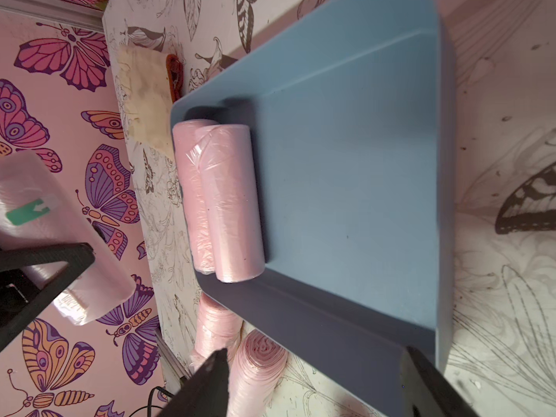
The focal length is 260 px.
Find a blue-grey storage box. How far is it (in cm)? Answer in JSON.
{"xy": [340, 94], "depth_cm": 16.5}
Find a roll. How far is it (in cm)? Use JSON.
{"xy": [11, 194], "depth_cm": 15.1}
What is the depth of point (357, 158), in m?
0.164
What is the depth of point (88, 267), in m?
0.177
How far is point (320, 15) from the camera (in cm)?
12.0
